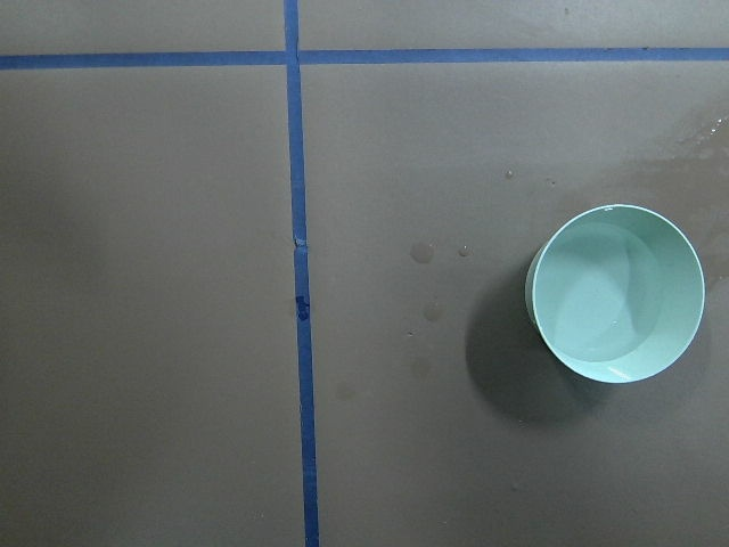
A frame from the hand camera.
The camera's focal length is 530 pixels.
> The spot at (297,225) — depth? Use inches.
The camera is 14.9 inches from the spot at (297,225).
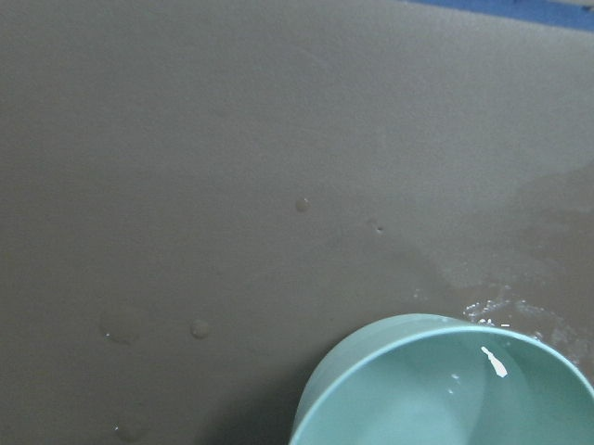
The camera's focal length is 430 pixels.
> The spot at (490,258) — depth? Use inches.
The camera is 7.2 inches from the spot at (490,258).
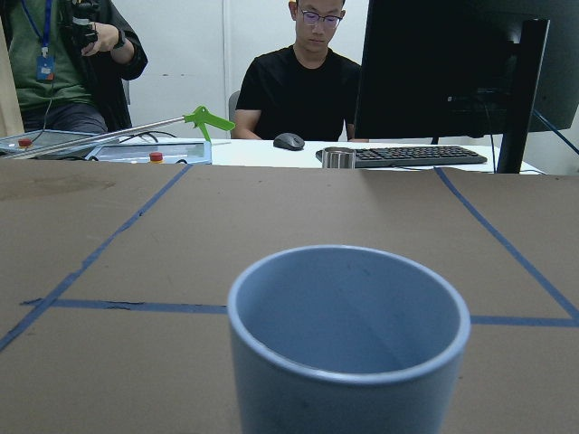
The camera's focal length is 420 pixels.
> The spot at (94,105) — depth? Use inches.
The camera is 63.3 inches from the spot at (94,105).
